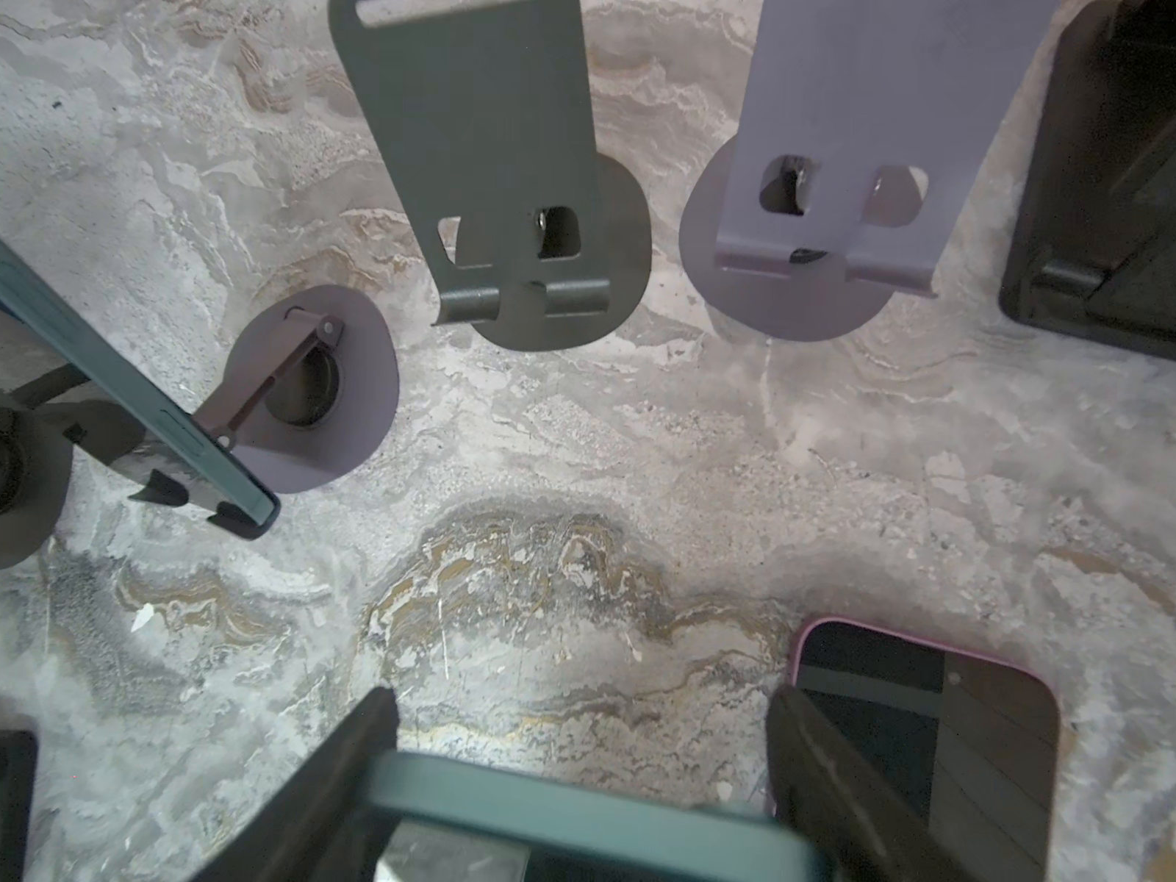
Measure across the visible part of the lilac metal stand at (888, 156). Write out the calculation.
True size ≈ 6.2 cm
Opposite edges: (745, 95), (968, 191)
Size in pixels = √((968 − 745)² + (191 − 95)²) = 243 px
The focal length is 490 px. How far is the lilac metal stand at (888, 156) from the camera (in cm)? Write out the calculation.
Depth = focal length × true size ÷ size in pixels = 490 × 6.2 ÷ 243 = 12.5 cm
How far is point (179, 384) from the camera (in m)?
0.228
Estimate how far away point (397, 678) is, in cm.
18.7
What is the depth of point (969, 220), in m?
0.179
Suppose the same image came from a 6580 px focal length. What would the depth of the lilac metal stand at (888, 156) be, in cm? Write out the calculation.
Depth = focal length × true size ÷ size in pixels = 6580 × 6.2 ÷ 243 = 167.9 cm
